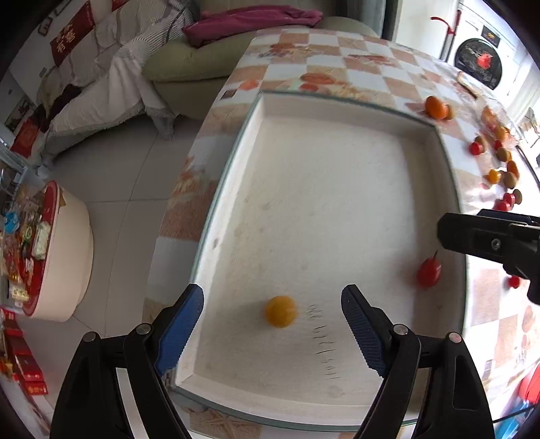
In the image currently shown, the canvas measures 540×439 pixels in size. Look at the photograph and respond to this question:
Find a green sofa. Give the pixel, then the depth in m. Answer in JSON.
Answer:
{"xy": [189, 64], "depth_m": 0.562}

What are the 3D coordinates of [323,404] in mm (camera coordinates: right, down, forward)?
(40, 134, 116)

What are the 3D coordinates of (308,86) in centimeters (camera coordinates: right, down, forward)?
(5.2, -20.3, 24.0)

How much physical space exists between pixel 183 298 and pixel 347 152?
0.191m

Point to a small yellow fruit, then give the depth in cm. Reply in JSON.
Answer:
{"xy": [281, 311], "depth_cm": 13.0}

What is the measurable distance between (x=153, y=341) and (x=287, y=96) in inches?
9.38

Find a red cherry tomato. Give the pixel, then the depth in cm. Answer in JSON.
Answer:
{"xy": [428, 272], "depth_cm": 13.0}

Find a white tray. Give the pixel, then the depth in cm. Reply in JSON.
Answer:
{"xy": [233, 169], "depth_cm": 16.5}

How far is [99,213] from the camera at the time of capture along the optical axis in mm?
916

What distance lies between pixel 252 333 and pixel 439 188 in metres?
0.225

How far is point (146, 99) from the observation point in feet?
2.515

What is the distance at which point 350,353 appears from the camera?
0.423ft

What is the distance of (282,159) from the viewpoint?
7.64 inches

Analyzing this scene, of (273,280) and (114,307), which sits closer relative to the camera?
(273,280)

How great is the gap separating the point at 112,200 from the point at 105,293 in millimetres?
528

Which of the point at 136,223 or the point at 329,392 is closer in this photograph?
the point at 329,392

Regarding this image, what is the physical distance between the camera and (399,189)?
6.73 inches

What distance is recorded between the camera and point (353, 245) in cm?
15.8

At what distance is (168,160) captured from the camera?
0.962 meters

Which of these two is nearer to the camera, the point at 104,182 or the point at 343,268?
the point at 343,268

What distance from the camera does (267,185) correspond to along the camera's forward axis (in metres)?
0.185
